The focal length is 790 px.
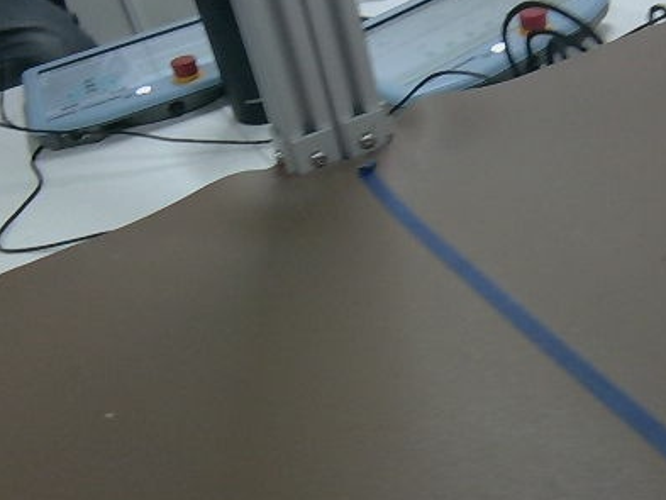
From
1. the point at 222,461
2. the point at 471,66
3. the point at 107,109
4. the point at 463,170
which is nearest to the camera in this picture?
the point at 222,461

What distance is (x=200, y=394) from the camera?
33.6cm

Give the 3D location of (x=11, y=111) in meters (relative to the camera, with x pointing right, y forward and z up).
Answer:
(-0.371, 0.958, 0.160)

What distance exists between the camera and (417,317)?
0.35 metres

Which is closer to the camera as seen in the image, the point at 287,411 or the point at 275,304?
the point at 287,411

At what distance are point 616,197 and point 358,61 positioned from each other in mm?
159

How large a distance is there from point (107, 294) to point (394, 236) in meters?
0.15

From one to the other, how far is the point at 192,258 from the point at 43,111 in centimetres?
50.5

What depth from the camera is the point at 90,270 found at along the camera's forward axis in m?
0.44

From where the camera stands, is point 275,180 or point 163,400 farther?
point 275,180

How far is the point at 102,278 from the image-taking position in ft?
1.41

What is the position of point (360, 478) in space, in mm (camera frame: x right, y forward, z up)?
(10, 279, -82)

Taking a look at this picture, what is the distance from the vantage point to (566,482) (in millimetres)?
257

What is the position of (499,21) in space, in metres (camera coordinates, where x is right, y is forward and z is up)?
(0.170, 0.807, 0.234)

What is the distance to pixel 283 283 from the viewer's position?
38.8 cm

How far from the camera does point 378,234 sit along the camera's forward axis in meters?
0.41

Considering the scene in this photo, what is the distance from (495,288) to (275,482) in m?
0.13

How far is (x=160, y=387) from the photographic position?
345 millimetres

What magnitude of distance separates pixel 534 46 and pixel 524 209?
0.27m

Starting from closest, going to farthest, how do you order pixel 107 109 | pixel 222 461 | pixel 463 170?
pixel 222 461 < pixel 463 170 < pixel 107 109

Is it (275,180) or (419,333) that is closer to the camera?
(419,333)

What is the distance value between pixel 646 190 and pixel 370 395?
18.5 centimetres

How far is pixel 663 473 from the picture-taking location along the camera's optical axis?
251mm
